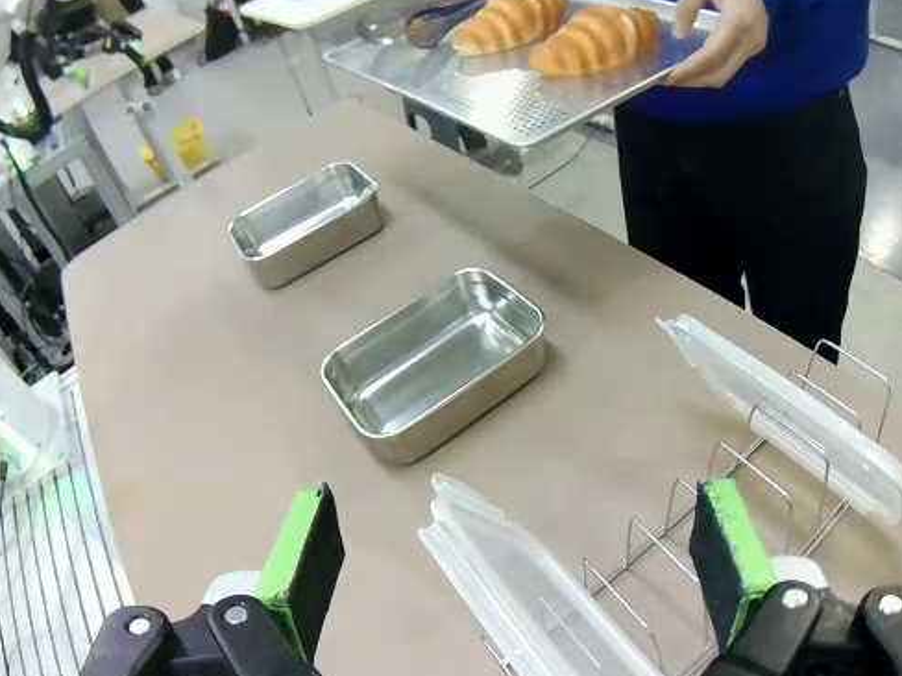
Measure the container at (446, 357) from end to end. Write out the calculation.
Actual size ~ 19.3 cm
Edges: (350, 422), (530, 302)
Apparent size = sqrt((530 - 350)**2 + (422 - 302)**2) = 216 px
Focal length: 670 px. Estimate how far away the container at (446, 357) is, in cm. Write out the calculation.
Distance from the camera = focal length * actual size / apparent size = 670 * 19.3 / 216 = 59.9 cm
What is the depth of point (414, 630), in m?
0.441
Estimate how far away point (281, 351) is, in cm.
70.2
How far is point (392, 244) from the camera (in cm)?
79.5
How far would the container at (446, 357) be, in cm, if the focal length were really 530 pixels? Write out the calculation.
Distance from the camera = focal length * actual size / apparent size = 530 * 19.3 / 216 = 47.4 cm
